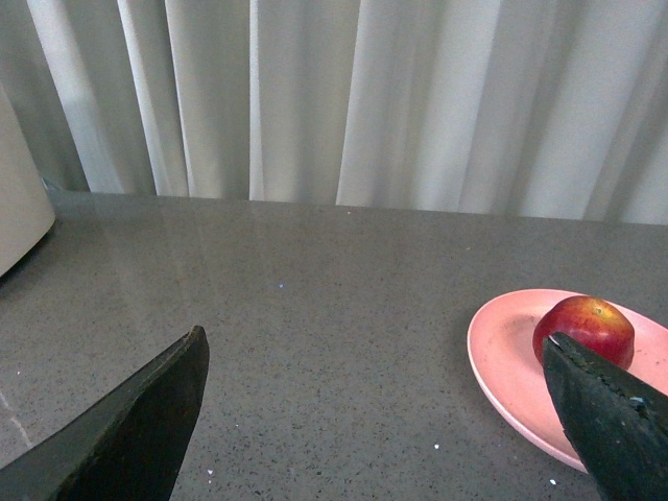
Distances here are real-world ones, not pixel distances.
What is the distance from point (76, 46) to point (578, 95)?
29.22 inches

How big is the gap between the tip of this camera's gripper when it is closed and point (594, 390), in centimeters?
4.7

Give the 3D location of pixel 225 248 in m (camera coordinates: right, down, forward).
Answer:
(-0.156, -0.012, 0.607)

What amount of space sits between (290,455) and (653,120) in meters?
0.69

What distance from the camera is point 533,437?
0.32 m

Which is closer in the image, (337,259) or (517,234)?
(337,259)

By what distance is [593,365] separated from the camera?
0.08 m

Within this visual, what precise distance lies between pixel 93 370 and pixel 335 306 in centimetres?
26.1

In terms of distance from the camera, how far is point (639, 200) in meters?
0.68

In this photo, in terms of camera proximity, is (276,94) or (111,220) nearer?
(276,94)

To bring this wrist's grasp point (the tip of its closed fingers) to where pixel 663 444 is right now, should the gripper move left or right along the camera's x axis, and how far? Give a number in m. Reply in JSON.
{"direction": "right", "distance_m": 0.045}

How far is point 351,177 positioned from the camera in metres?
0.70

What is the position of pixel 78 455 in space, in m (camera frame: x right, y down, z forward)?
(-0.038, 0.030, 0.062)

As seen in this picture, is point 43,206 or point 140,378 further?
point 43,206

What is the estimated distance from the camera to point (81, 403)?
37.7cm

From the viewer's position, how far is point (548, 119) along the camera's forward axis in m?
0.63

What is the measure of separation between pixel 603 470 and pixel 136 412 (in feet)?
0.29

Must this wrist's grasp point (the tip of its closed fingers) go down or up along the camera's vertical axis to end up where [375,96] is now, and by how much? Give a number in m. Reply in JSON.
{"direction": "up", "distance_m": 0.257}

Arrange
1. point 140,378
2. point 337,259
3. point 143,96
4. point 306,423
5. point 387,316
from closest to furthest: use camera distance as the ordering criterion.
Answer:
point 140,378
point 306,423
point 387,316
point 337,259
point 143,96

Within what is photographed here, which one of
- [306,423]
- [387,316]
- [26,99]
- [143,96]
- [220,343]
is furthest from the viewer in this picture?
[26,99]

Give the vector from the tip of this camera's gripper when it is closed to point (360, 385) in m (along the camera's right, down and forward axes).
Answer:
(0.017, 0.100, 0.291)

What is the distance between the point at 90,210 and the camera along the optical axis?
2.356 feet

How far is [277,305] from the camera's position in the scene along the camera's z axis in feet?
1.62

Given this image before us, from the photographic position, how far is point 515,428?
329mm

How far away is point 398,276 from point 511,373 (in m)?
0.19

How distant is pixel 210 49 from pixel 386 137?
29.5cm

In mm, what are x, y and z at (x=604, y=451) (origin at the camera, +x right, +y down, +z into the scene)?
(52, 37, 79)
